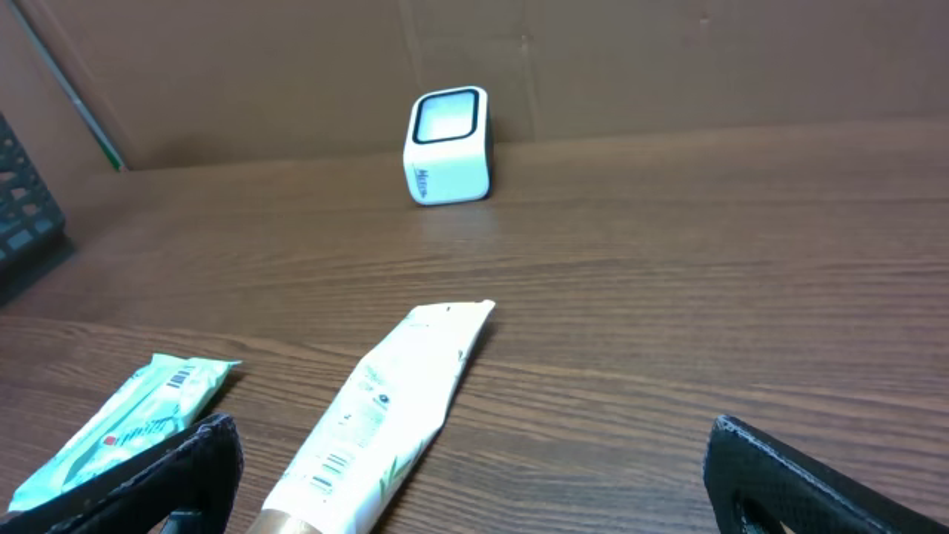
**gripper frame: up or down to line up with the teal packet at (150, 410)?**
down

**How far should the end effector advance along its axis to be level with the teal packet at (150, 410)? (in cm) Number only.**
18.2

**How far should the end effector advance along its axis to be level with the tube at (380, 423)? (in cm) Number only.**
13.8

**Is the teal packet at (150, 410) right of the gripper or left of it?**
left

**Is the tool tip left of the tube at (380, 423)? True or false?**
False

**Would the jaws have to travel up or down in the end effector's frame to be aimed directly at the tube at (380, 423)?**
down

